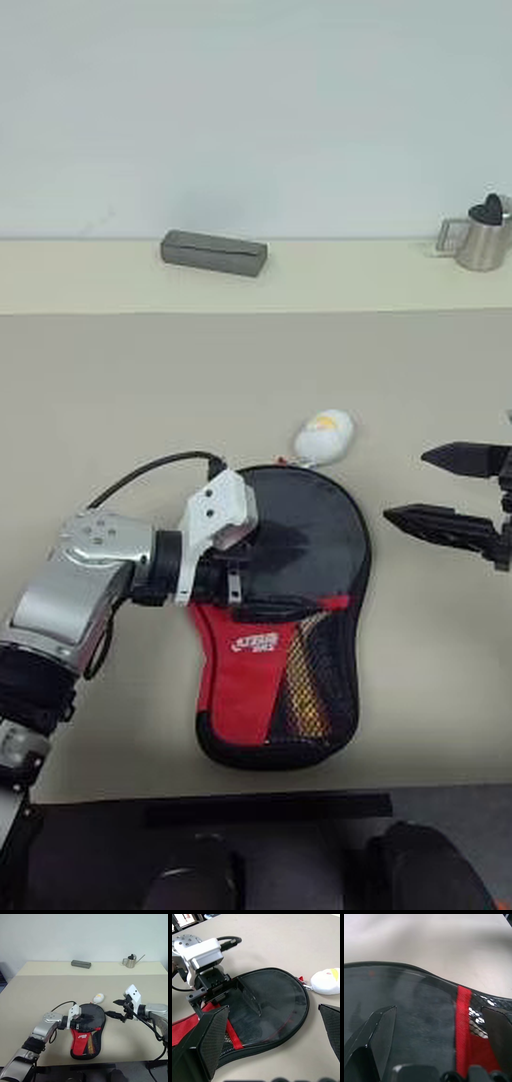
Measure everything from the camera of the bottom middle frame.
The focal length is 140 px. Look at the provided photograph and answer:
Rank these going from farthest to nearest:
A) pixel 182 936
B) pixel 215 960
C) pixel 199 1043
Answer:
pixel 182 936
pixel 215 960
pixel 199 1043

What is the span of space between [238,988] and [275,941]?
238 millimetres

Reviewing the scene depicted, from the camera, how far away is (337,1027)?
8.0 centimetres

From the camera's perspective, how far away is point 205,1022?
7.4 cm

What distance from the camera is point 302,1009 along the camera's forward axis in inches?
9.36

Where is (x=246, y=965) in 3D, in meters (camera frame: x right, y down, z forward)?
(-0.023, -0.082, 0.353)

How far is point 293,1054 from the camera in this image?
0.206m

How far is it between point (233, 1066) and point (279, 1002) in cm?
13.3

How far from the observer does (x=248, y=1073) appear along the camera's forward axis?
200mm

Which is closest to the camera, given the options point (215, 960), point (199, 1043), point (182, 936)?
point (199, 1043)

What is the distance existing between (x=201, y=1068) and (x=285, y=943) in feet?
1.321

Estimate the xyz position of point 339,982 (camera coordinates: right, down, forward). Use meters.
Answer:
(0.148, -0.027, 0.238)

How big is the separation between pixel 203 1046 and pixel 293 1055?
0.175 m

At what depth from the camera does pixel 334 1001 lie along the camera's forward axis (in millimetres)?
251

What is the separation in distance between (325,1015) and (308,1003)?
5.89 inches

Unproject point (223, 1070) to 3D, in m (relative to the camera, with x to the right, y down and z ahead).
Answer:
(-0.050, 0.111, 0.209)

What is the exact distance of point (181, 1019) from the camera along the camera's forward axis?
286 mm

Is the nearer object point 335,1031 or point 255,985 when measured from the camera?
point 335,1031

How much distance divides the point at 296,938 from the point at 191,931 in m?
0.441

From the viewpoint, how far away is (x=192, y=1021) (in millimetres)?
245

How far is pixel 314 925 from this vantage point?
1.466 feet

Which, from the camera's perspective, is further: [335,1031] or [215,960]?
[215,960]

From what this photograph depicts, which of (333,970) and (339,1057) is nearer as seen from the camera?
(339,1057)
